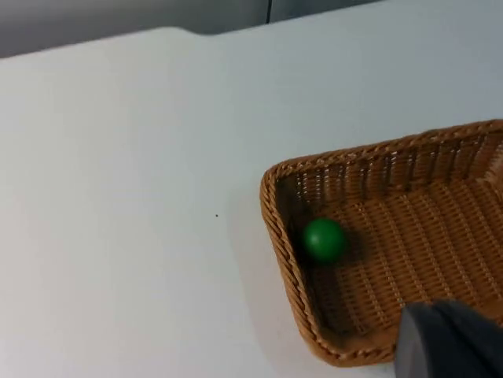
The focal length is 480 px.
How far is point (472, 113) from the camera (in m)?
0.58
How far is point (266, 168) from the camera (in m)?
0.53
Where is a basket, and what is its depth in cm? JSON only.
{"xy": [416, 200], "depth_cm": 51.0}
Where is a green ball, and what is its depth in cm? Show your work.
Pixel: (324, 236)
Edge pixels: (308, 224), (339, 255)
Apparent size = √((339 - 308)² + (255 - 224)²) = 44 px
Real size ≈ 4.1 cm
Distance from the camera = focal length · real size / apparent size = 480 · 4.1 / 44 = 44.7 cm
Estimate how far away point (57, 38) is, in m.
0.63
